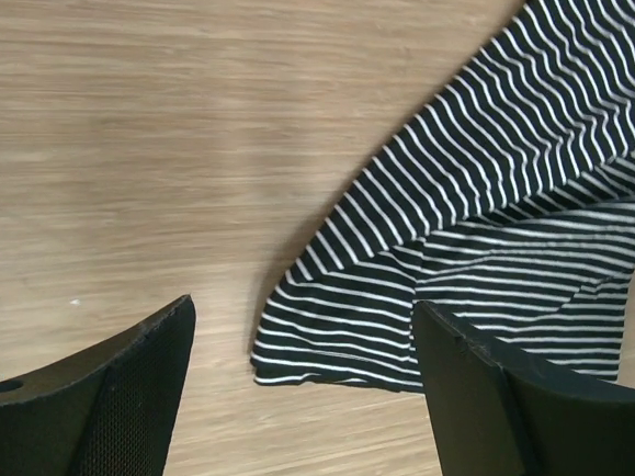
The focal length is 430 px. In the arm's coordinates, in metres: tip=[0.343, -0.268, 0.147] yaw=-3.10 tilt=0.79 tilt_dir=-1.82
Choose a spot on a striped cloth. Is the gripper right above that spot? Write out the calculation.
Striped cloth: at (511, 207)
Spot straight below the gripper: (250, 256)
Offset right in the image ≈ 0.175 m
Offset up in the image ≈ 0.032 m
Image right, in the arm's axes = (cos(yaw), sin(yaw)) = (cos(-3.10), sin(-3.10)) = (-0.999, -0.042)
Image up, in the arm's axes = (-sin(yaw), cos(yaw)) = (0.042, -0.999)
Move = offset right · image right + offset up · image up = 0.175 · (-0.999, -0.042) + 0.032 · (0.042, -0.999) = (-0.173, -0.039) m
Goal = tip + move = (0.343, -0.268) + (-0.173, -0.039) = (0.170, -0.307) m
Distance to move = √((-0.173)² + (-0.039)²) = 0.177 m
Lined up (within 0.02 m)? 0.177 ≥ 0.02, so no
